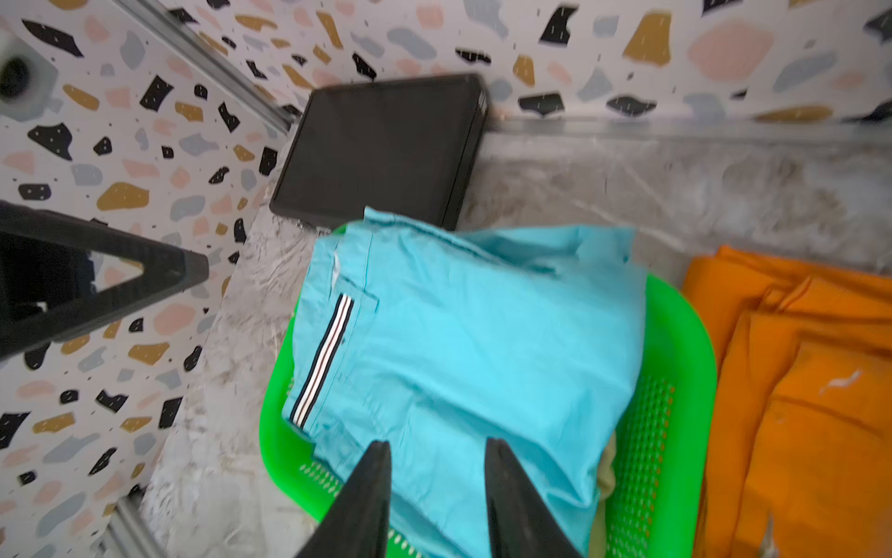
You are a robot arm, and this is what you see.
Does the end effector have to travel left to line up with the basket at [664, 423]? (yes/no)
No.
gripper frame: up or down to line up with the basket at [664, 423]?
Down.
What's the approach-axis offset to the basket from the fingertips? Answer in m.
0.087 m.
